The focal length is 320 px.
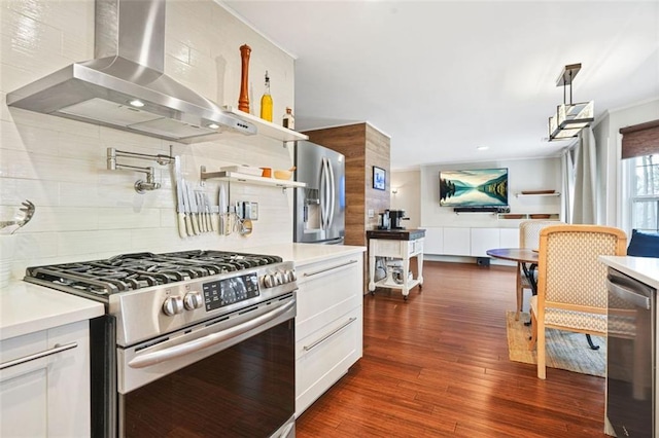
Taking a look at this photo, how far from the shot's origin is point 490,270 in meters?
6.69

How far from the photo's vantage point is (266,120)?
82.7 inches

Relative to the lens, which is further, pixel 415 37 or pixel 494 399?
pixel 415 37

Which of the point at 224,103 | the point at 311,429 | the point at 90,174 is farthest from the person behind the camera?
the point at 224,103

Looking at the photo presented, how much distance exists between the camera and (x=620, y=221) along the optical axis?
3.96 meters

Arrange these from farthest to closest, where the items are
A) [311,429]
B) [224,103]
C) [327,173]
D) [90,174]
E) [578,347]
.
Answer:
[327,173]
[578,347]
[224,103]
[311,429]
[90,174]

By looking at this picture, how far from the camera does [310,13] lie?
2.11m

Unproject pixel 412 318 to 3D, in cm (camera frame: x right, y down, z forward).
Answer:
(91, 109, 354)

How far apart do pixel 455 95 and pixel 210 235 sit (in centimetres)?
298

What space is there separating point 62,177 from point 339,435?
173 centimetres

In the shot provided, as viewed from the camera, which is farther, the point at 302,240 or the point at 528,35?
the point at 302,240

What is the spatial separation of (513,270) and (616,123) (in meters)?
3.52

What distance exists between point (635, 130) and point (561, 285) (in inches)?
114

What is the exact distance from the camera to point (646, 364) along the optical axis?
1.21 meters

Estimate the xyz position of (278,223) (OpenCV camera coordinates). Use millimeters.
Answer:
(-393, 36, 2502)

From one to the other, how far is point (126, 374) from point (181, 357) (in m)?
0.17

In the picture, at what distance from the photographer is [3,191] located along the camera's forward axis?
1153mm

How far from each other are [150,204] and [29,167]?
487 mm

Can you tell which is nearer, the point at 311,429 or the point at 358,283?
the point at 311,429

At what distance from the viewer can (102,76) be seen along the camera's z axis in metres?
1.03

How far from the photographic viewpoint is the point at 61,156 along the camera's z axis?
51.6 inches

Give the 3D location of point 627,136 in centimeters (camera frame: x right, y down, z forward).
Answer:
(353, -98, 383)

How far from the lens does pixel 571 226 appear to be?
6.92ft
